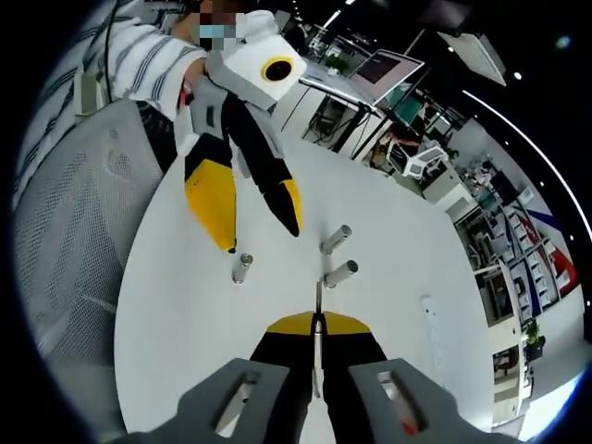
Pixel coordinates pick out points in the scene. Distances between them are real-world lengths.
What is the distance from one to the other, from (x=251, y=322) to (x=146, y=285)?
0.472 ft

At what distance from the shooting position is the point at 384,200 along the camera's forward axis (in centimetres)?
55.6

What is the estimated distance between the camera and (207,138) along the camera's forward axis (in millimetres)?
93

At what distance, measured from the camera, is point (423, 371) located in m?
0.274

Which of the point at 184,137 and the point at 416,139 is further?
the point at 416,139

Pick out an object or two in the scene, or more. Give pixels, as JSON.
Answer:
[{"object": "cotter pin", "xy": [317, 300]}]

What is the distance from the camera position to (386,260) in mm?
404

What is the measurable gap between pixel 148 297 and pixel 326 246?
28.0 cm

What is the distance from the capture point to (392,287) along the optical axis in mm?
368

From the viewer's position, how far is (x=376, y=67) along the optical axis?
532 mm

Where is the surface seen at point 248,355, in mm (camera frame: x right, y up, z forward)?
(-72, -155, 190)

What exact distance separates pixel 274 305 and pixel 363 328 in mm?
184

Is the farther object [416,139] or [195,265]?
[416,139]

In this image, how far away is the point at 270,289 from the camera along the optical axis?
256mm

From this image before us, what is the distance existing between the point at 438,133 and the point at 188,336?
5.454 metres

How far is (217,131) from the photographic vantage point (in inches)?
4.03

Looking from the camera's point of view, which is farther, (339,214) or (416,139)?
(416,139)

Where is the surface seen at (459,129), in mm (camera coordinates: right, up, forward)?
(4324, 2799, 3850)
